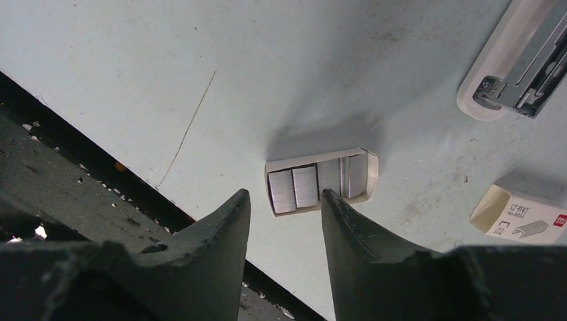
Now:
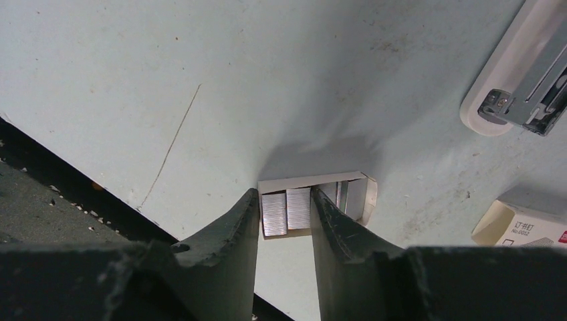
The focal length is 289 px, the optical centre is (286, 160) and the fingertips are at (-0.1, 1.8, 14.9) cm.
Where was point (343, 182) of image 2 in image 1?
[345, 158]
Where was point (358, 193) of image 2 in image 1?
[359, 168]
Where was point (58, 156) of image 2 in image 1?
[87, 136]
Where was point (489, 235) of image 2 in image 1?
[487, 218]
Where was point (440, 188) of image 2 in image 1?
[439, 172]
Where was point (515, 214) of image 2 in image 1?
[510, 197]
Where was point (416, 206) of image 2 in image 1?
[416, 189]
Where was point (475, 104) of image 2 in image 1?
[470, 90]
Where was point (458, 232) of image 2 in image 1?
[457, 215]
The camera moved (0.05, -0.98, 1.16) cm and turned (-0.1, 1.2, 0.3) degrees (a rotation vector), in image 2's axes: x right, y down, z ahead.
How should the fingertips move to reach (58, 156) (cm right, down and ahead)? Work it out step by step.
In image 1: (87, 136)
Lens distortion: small
With the camera's turn undone = (87, 136) rotated by (0.1, -1.2, -0.3) degrees = (78, 136)
Disparity in x = 78 − 58 = 20 px
Pixels from centre = 78 − 286 = -208 px
Depth = (focal length × move right − pixels from centre × move ahead) / disparity = (289 × 0.05 − (-208) × 1.16) / 20 = (14.45 − (-241.28)) / 20 = 255.73 / 20 = 12.8 cm
Right of the camera = (x − centre x) × depth / focal length = (58 − 286) × 12.8 / 289 = -10.1 cm
Down from the camera = (y − centre y) × depth / focal length = (156 − 160) × 12.8 / 289 = -0.2 cm
Offset = (right, down, depth) − fingertips = (-10.1, -0.2, 12.8) − (-0.1, 1.8, 14.9) = (-10.0, -2.0, -2.1) cm
Would the fingertips close on that exact spot? no
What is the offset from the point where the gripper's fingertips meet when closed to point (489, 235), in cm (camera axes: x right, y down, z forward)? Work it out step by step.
In image 1: (487, 218)
Lens distortion: small
With the camera's turn undone = (487, 218) rotated by (0.1, -1.2, -0.3) degrees = (478, 216)
Disparity in y = 216 − 235 = -19 px
Pixels from centre = 216 − 160 = 56 px
Depth = (focal length × move down − pixels from centre × move ahead) / disparity = (289 × (-0.98) − 56 × 1.16) / (-19) = (-283.22 − 64.96) / (-19) = -348.18 / (-19) = 18.3 cm
Right of the camera ≈ 13.1 cm
Down from the camera ≈ 4.8 cm
Offset = (right, down, depth) − fingertips = (13.1, 4.8, 18.3) − (-0.1, 1.8, 14.9) = (13.2, 3.0, 3.4) cm
Would the fingertips close on that exact spot? no
